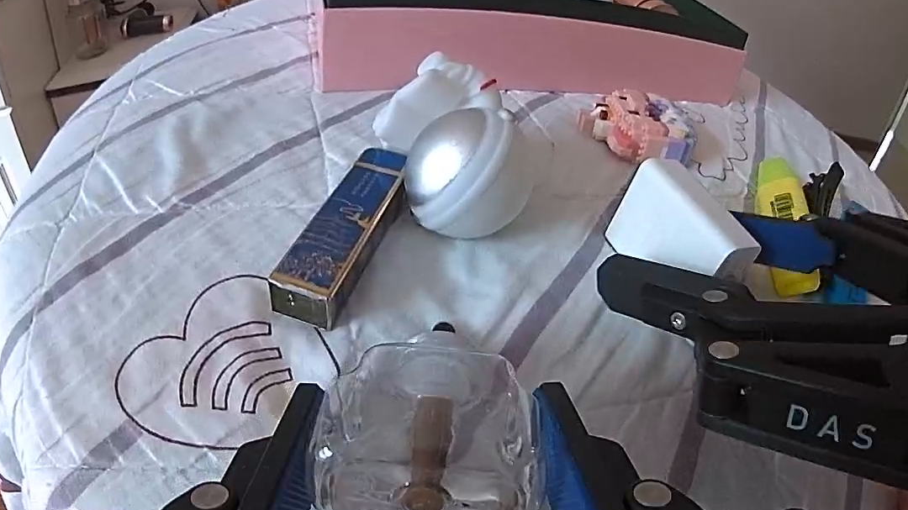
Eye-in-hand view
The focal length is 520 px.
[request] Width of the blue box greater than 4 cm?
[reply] No
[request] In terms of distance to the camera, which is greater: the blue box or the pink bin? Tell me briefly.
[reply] Probably the pink bin.
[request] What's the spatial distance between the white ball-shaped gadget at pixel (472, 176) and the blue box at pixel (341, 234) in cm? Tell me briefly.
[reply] Just about 4.4 cm.
